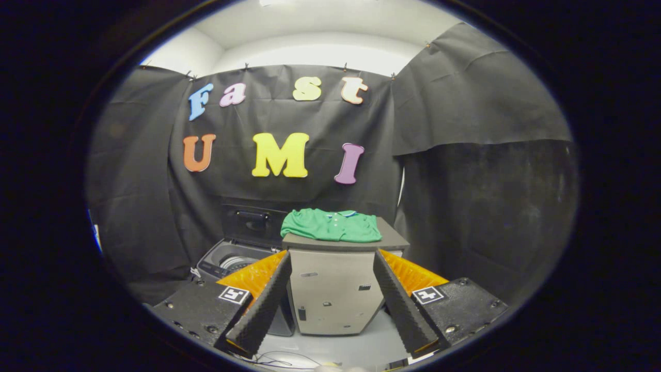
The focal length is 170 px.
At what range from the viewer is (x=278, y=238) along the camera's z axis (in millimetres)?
727

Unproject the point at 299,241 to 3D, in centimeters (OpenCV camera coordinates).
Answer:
(-10.3, 17.6, 44.4)

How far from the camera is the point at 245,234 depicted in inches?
28.05

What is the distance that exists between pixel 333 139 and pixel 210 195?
972 millimetres

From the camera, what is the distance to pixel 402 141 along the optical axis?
2.957ft

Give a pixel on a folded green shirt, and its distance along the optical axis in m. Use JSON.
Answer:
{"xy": [332, 226], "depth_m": 0.538}

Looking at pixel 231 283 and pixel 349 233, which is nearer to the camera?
pixel 231 283

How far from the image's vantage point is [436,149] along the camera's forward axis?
27.01 inches

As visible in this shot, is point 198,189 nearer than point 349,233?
No

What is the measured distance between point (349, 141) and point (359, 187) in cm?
34.5

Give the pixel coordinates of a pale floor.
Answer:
[356, 348]

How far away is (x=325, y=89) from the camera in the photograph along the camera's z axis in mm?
940

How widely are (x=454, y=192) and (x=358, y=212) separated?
0.65 metres

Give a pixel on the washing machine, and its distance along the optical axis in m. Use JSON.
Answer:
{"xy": [227, 259], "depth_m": 0.627}

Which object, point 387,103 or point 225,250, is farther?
point 387,103

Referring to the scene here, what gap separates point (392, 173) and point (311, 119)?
2.120 ft

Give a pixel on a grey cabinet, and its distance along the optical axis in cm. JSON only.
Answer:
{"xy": [330, 294], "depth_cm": 49.9}

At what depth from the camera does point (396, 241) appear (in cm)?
47.4

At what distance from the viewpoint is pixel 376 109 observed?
39.24 inches

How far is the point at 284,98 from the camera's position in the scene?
0.91 m

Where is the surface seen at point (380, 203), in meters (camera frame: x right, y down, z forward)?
(0.291, 0.121, 1.046)
